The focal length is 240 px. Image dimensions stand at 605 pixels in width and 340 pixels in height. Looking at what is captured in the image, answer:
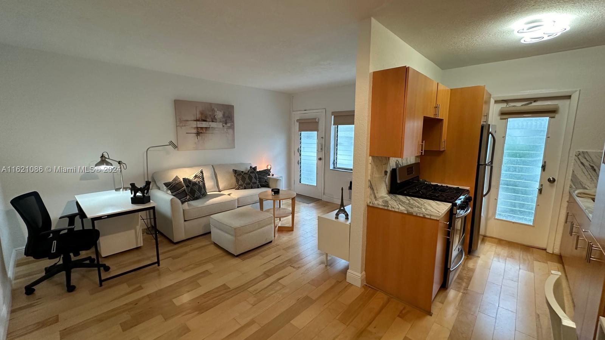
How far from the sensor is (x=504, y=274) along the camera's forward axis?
263 cm

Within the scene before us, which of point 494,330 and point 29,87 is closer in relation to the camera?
point 494,330

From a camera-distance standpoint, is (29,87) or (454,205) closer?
(454,205)

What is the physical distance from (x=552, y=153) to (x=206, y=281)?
444 cm

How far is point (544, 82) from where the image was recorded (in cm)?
295

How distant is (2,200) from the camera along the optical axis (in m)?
2.71

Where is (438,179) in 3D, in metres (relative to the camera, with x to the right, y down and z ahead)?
(1.78, 0.12, 3.10)

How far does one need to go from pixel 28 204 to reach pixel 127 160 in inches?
58.8

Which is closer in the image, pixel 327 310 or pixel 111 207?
pixel 327 310

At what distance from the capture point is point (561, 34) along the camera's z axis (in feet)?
7.66

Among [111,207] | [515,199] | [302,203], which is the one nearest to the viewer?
[111,207]

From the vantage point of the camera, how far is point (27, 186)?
2.94m

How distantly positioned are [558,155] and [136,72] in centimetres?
594

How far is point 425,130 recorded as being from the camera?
3006mm

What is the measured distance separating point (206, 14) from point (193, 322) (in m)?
2.59

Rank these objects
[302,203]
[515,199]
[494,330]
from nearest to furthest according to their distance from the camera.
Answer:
[494,330], [515,199], [302,203]

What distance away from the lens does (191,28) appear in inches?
89.0

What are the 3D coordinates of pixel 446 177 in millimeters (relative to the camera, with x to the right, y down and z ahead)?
(1845, 94, 3021)

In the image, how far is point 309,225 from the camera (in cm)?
401

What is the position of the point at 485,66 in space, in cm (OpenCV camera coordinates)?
(255, -144, 329)

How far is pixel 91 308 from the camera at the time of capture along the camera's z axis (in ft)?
6.84

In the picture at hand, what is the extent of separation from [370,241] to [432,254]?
1.81ft

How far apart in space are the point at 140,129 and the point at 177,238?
6.13 feet
